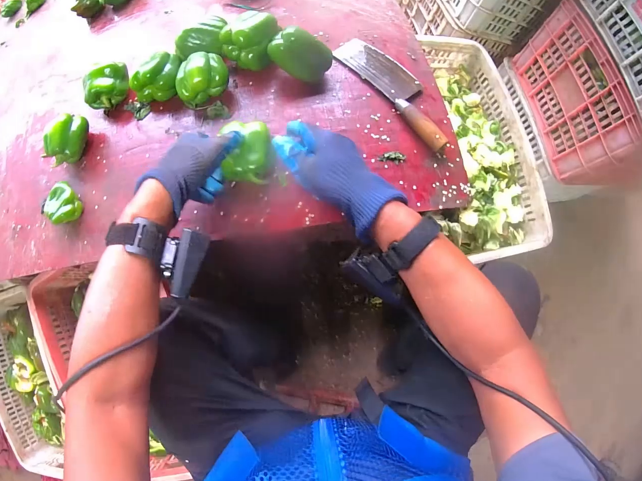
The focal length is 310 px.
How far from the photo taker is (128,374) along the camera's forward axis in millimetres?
201

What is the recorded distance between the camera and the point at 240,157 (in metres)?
0.38

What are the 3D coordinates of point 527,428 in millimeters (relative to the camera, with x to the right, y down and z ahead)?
(179, 149, 178)

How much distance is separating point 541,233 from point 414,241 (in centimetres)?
44.5

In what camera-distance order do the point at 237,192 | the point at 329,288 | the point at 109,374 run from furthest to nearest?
the point at 329,288
the point at 237,192
the point at 109,374

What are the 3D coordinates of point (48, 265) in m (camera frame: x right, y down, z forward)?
(-0.474, 0.036, 0.386)

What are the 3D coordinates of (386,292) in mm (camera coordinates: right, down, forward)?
(72, 56, 329)

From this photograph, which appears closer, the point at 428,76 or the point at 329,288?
the point at 428,76

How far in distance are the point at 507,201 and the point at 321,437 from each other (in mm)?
582

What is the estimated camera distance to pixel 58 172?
408 mm

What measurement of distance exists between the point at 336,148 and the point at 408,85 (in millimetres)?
247

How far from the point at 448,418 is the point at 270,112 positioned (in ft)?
1.66

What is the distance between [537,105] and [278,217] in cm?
64.3

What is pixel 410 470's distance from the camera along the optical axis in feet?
0.76

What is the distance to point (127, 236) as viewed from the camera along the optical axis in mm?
236

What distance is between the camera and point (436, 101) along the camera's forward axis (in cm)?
47.0

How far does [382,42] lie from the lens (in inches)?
18.81

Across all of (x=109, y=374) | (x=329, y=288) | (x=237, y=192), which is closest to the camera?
(x=109, y=374)

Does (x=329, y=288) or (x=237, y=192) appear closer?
(x=237, y=192)

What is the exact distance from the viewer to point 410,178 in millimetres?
447

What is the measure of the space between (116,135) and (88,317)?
376mm

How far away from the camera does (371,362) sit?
0.76 metres
